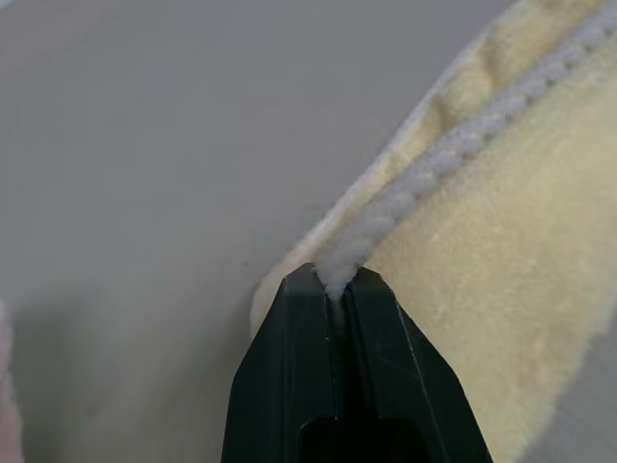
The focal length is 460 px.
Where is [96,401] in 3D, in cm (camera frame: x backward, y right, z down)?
(-18.2, -8.8, 7.1)

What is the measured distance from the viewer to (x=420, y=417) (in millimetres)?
59

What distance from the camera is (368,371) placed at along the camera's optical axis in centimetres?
6.3

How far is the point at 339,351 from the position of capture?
0.073 metres

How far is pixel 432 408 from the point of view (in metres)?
0.061

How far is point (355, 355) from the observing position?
0.067 m

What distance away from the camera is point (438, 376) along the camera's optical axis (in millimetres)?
66

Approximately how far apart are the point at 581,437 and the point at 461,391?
0.093 meters

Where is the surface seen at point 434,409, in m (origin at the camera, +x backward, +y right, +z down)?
(-0.061, 0.017, 0.024)

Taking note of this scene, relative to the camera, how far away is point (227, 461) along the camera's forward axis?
0.055 metres

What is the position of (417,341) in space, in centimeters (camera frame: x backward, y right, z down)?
(-7.0, 1.7, 1.7)

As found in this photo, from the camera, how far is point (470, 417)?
0.062 metres

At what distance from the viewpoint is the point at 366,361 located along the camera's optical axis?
65 millimetres

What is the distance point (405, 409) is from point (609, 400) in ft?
0.349
